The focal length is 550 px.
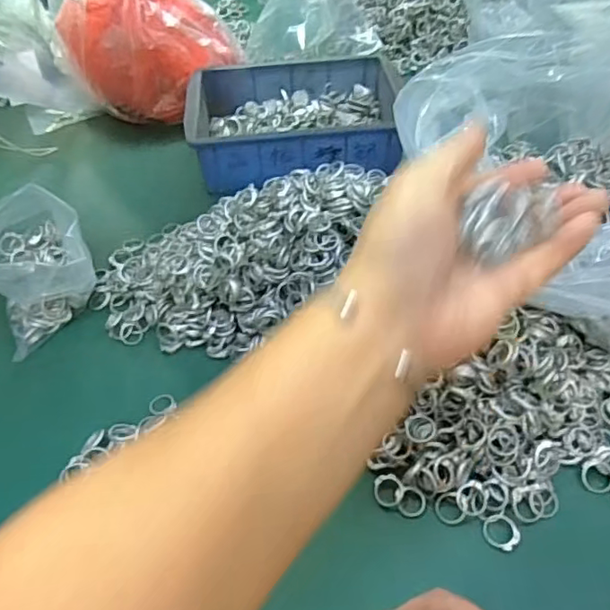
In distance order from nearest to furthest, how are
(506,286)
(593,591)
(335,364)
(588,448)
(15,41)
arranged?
(335,364)
(506,286)
(593,591)
(588,448)
(15,41)

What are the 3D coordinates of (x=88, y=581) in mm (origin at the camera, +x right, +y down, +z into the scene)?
(-64, 82, 163)

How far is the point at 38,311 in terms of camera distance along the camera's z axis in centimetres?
48.0

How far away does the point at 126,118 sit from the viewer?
703 millimetres

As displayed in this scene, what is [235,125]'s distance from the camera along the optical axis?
681 mm

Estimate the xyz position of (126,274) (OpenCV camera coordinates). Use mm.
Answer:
(-163, -27, 505)

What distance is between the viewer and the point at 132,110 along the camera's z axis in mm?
691

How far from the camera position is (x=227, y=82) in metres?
0.701

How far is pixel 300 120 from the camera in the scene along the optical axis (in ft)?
2.211

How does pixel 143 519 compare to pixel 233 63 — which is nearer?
pixel 143 519

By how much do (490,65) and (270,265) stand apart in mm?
251

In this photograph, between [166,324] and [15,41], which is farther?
[15,41]

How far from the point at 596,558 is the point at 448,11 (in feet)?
2.412

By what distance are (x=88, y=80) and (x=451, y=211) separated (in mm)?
595

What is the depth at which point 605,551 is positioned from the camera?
0.346 meters

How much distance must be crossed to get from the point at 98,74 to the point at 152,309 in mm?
349

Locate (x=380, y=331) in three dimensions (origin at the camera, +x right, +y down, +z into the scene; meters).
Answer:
(0.029, 0.010, 0.209)

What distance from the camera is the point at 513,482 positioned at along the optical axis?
1.194 feet

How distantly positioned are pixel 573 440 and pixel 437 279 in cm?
23.1

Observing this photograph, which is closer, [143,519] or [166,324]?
[143,519]

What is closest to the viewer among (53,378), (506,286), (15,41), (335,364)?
(335,364)

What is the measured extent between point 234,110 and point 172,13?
5.18 inches

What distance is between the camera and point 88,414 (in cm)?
44.3
